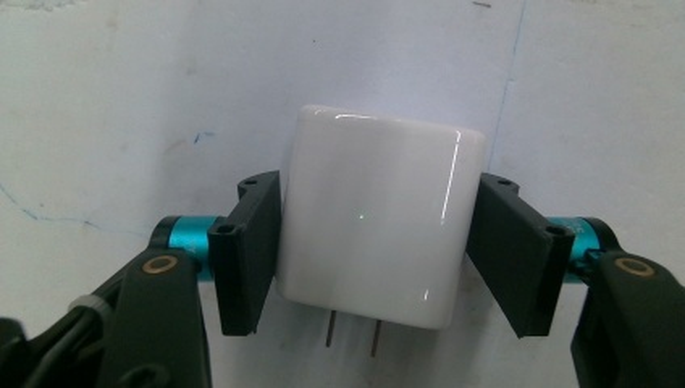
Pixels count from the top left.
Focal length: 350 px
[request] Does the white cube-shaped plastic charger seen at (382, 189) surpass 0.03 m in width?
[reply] Yes.
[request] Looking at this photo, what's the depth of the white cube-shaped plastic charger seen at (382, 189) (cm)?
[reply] 8.0 cm.
